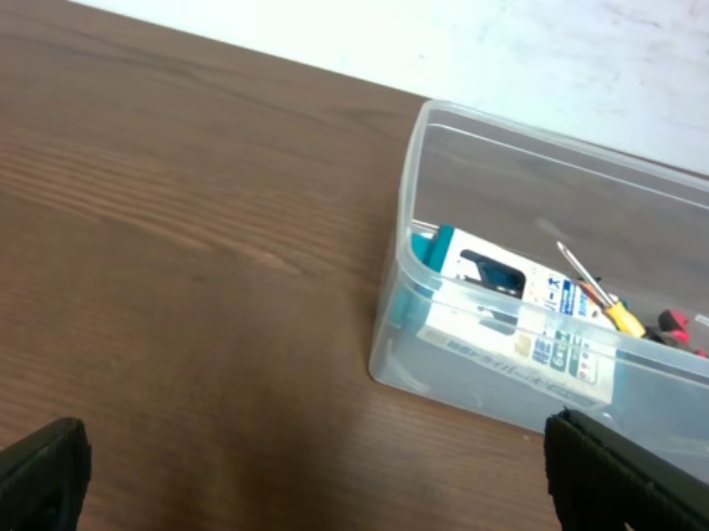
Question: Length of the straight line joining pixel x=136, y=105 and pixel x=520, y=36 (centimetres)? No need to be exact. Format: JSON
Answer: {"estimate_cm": 40}

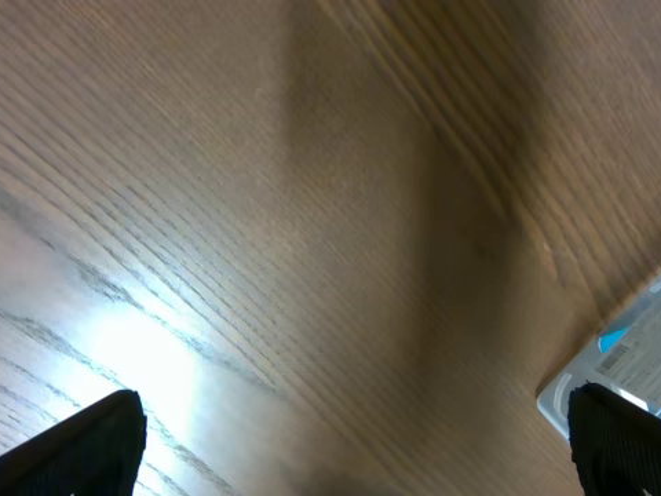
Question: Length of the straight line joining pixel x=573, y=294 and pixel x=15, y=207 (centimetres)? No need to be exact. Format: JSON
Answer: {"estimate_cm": 35}

